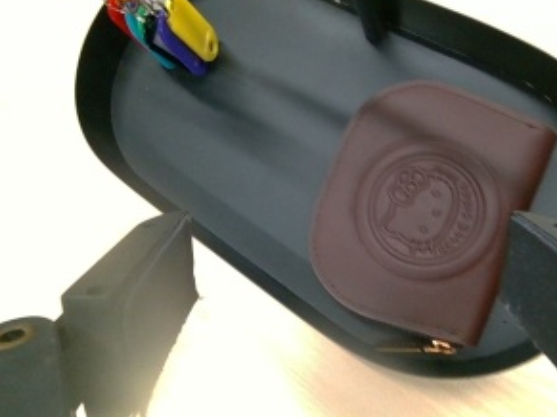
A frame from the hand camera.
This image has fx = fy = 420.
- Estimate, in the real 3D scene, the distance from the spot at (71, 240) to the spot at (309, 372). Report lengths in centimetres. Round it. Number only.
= 16
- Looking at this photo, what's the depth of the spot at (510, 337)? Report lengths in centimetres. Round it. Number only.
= 18
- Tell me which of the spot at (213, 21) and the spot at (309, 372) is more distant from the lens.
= spot at (213, 21)
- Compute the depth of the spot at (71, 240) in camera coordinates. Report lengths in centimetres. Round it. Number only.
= 26
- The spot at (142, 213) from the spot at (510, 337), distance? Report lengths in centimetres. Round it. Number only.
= 20
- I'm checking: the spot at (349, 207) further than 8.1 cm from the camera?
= yes
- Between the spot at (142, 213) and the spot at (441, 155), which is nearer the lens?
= spot at (441, 155)
